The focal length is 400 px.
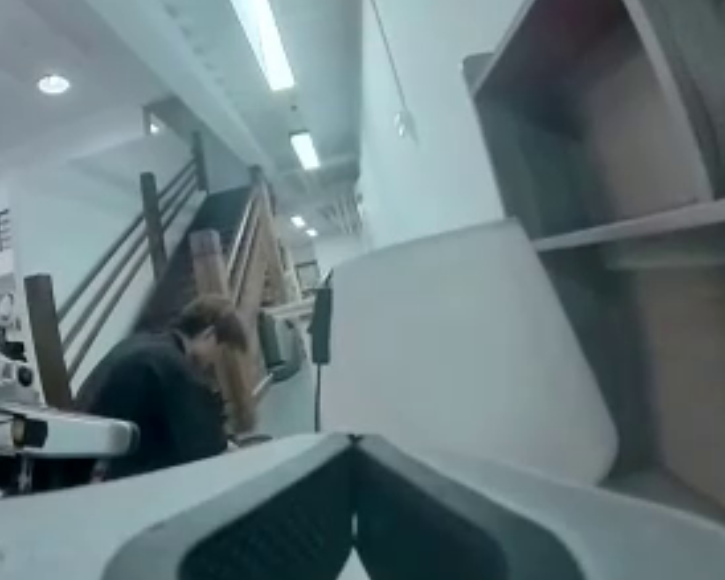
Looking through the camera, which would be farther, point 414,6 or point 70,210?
point 70,210

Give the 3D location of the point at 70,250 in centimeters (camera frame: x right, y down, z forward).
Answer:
(-231.5, -26.0, 273.9)

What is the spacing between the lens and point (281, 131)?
327.2 centimetres

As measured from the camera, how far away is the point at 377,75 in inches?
75.98

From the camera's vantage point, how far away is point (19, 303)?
93.54 inches

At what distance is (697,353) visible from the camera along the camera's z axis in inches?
14.49

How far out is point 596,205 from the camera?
492 millimetres

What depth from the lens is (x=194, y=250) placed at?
2411 millimetres

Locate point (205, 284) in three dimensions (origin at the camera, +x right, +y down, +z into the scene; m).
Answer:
(-0.985, -0.020, 2.410)

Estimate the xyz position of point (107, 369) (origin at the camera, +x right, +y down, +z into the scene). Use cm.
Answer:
(-81.1, 27.1, 115.5)

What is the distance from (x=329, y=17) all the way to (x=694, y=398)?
9.252 ft

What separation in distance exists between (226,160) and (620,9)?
11.534ft

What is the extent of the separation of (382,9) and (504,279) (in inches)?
63.89

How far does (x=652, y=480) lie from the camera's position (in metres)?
0.44

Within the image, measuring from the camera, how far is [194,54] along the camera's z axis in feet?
7.54

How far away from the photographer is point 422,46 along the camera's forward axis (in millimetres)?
1087

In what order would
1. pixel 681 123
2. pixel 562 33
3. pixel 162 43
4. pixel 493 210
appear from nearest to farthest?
pixel 681 123 → pixel 562 33 → pixel 493 210 → pixel 162 43

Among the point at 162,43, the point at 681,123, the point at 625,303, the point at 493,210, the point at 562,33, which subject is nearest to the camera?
the point at 681,123

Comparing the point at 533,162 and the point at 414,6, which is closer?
the point at 533,162

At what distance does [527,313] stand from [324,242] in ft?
11.45

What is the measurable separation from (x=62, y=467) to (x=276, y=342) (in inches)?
128.08

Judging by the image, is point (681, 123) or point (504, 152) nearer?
point (681, 123)

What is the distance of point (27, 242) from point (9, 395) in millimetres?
3097
